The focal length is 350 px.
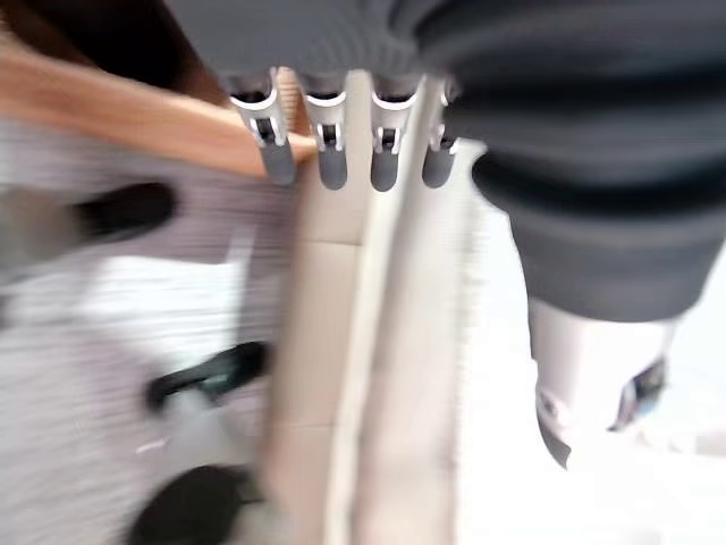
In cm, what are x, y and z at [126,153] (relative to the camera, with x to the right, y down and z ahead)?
(-36.8, -20.9, 53.7)

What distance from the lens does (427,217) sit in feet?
1.382

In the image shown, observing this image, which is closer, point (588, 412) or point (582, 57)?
point (582, 57)

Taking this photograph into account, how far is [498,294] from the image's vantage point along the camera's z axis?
344 mm

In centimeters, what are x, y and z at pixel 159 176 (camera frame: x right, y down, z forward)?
(-32.9, -18.1, 55.5)

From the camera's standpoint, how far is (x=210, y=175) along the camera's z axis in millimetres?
585

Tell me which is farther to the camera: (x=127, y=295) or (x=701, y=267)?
(x=127, y=295)

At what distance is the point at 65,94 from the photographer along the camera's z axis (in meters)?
0.355

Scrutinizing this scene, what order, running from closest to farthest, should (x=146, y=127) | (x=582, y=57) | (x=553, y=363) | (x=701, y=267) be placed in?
(x=582, y=57)
(x=701, y=267)
(x=553, y=363)
(x=146, y=127)

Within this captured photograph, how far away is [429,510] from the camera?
1.227 feet

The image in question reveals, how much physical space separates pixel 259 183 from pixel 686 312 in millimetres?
633

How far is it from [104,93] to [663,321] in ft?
1.505

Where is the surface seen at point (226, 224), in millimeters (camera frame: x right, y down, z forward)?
(-244, -116, 600)

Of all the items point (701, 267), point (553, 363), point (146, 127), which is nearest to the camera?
point (701, 267)

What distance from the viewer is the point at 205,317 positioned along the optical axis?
59.6 centimetres

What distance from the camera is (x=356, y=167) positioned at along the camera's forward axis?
43.9 cm

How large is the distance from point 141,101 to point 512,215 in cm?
40.8

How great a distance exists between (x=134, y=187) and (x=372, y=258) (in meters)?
0.390

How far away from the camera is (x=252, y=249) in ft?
2.034

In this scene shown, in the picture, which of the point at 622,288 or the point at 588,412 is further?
the point at 588,412

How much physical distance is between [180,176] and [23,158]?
197 millimetres

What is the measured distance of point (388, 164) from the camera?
7.16 inches

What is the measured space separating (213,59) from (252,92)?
3.6 cm
